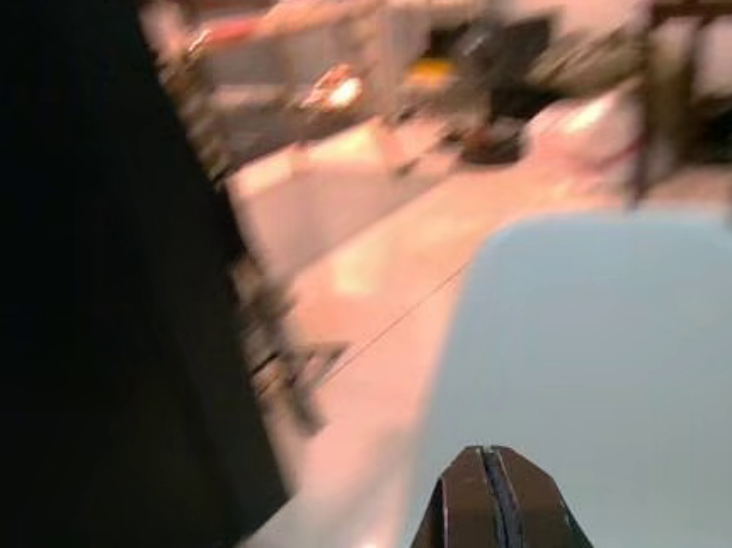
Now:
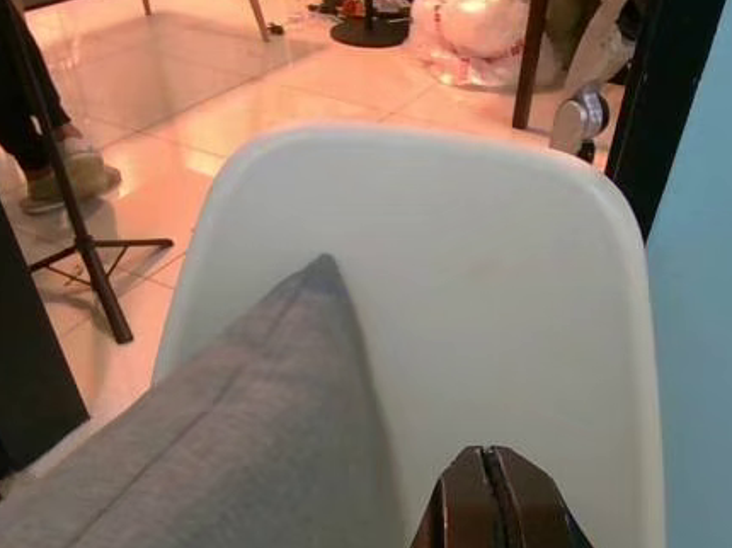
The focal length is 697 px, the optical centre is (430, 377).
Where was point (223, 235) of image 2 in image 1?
[485, 277]
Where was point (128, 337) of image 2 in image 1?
[316, 431]
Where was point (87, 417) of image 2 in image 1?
[290, 499]
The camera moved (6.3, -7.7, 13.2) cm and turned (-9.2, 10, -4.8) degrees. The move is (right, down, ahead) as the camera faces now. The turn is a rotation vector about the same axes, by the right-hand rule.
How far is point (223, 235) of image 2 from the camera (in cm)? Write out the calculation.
Same point in image 1: (485, 277)
Lens distortion: small
Without the rotation = (485, 277) rotated by (9.2, -10, 4.8) degrees = (376, 159)
Disparity in x = 376 - 223 = 153 px
Pixels from centre = 376 - 430 = -54 px
Depth = (focal length · move right - pixels from centre · move ahead) / disparity = (697 · 6.3 - (-54) · 13.2) / 153 = (4391.1 - (-712.8)) / 153 = 5103.9 / 153 = 33.4 cm
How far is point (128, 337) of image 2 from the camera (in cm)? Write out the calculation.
Same point in image 1: (316, 431)
Lens distortion: small
Without the rotation = (316, 431) rotated by (9.2, -10, 4.8) degrees = (186, 303)
Disparity in x = 186 - 128 = 58 px
Pixels from centre = 186 - 430 = -244 px
Depth = (focal length · move right - pixels from centre · move ahead) / disparity = (697 · 6.3 - (-244) · 13.2) / 58 = (4391.1 - (-3220.8)) / 58 = 7611.9 / 58 = 131.2 cm
